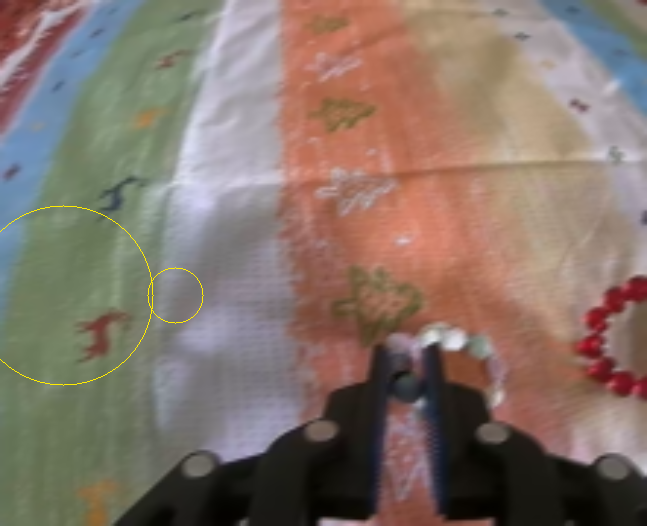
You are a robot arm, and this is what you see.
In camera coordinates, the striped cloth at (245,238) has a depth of 19.9 centimeters.
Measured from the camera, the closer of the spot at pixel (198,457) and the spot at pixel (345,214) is the spot at pixel (198,457).
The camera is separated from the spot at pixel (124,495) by 13.4 centimeters.
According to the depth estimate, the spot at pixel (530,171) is 21.5 centimeters from the camera.
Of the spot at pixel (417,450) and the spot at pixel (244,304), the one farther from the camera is the spot at pixel (244,304).
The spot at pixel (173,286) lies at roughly 18.5 centimeters from the camera.
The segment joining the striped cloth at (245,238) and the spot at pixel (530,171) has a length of 17.3 centimeters.
